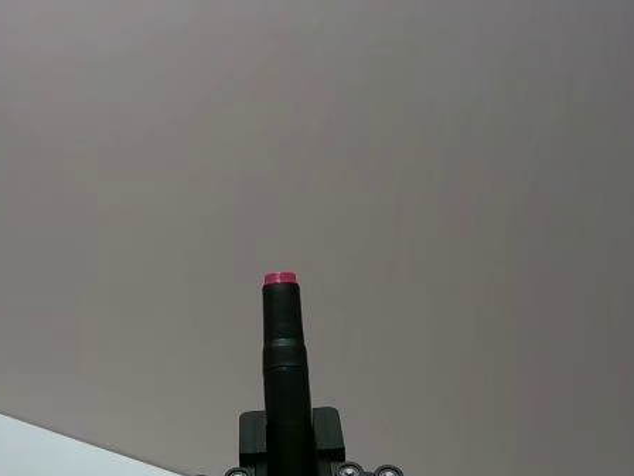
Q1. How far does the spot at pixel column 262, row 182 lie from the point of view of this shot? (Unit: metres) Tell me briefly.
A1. Approximately 0.459 m.

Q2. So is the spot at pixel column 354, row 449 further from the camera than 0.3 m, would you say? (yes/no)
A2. Yes.

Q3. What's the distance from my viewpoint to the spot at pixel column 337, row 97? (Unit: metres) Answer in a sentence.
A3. It's roughly 0.423 m from the lens.

